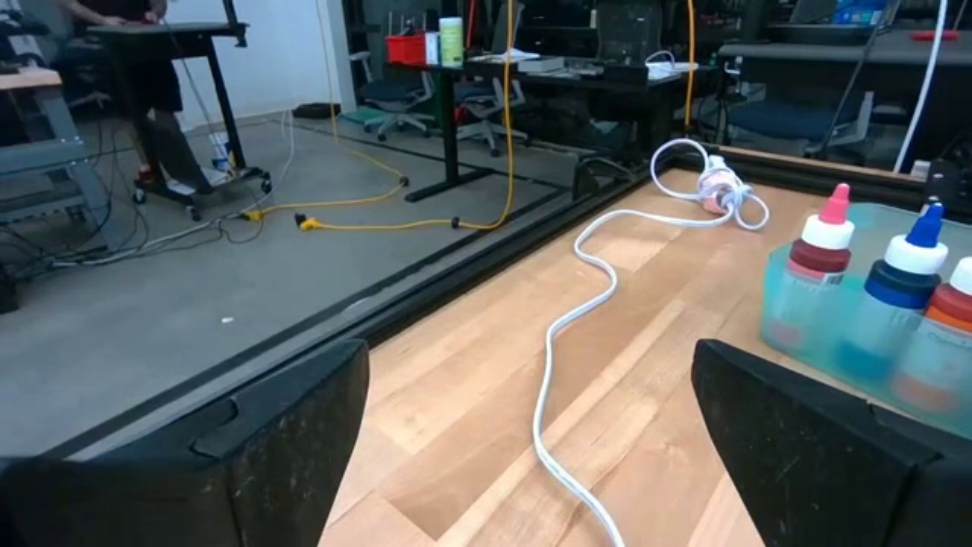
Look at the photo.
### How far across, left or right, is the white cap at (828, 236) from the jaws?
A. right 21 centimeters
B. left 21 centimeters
A

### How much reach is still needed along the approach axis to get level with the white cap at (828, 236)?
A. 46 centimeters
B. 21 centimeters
B

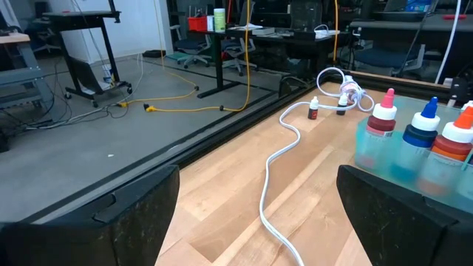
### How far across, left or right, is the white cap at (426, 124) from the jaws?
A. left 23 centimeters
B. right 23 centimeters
B

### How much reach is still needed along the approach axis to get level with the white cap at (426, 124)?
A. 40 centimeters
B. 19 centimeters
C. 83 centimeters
B

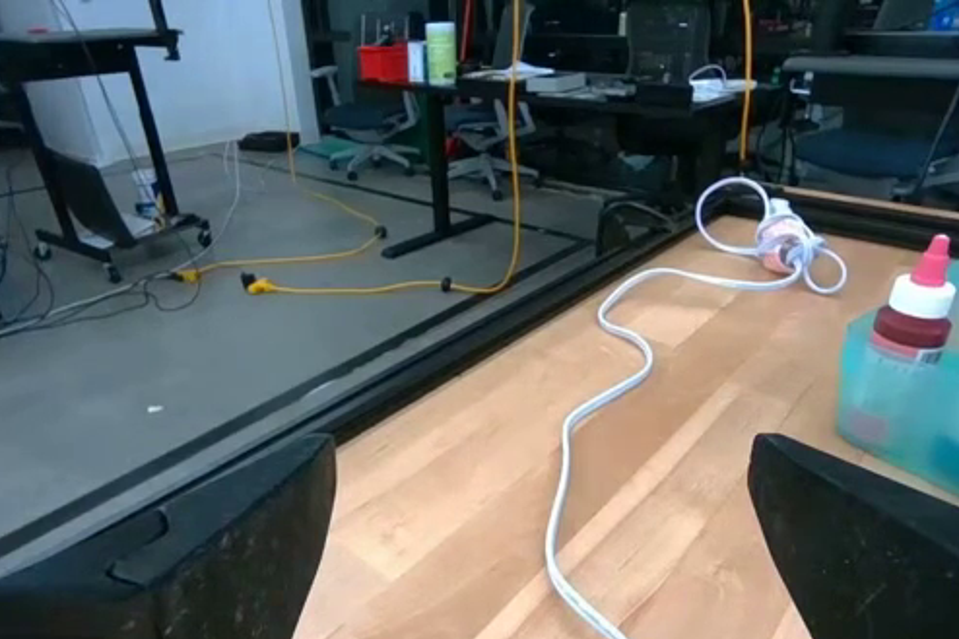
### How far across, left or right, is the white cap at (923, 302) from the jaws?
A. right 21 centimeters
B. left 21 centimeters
A

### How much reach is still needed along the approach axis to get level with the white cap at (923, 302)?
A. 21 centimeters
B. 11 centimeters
A

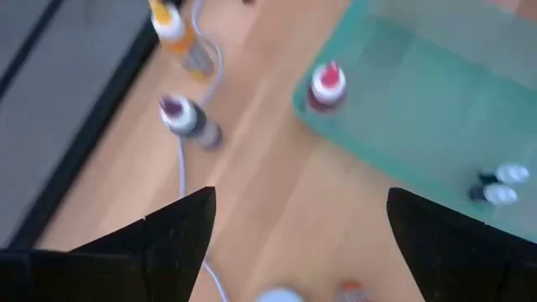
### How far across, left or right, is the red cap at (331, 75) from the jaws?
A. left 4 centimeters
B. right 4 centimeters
B

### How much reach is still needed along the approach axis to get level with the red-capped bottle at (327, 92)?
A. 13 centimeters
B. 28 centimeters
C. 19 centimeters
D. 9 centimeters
A

